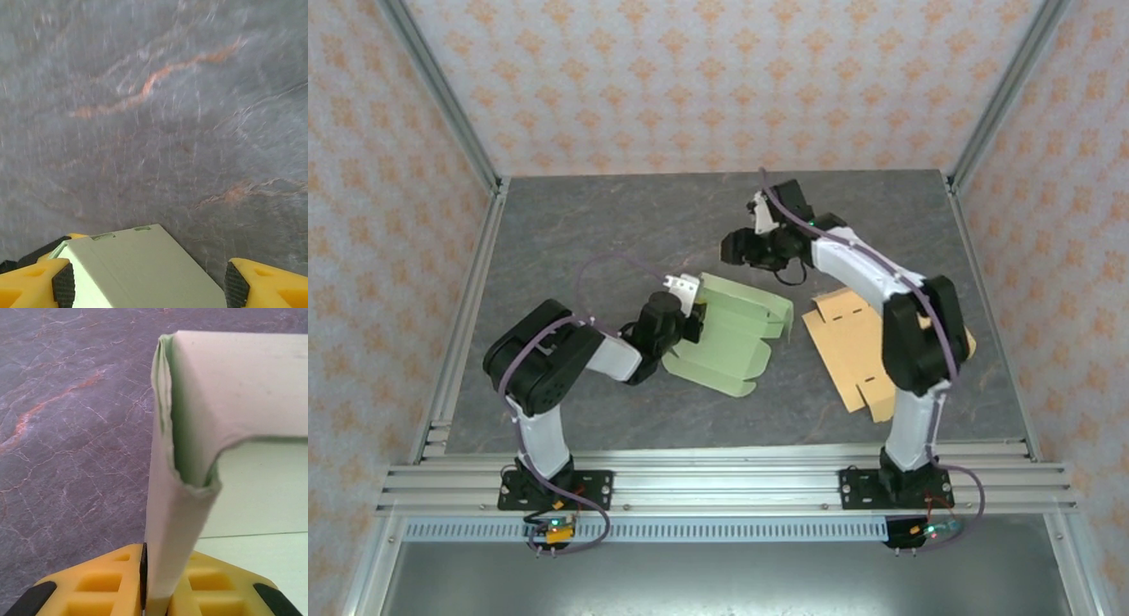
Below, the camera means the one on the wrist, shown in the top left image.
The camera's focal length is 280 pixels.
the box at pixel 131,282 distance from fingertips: 5.8cm.
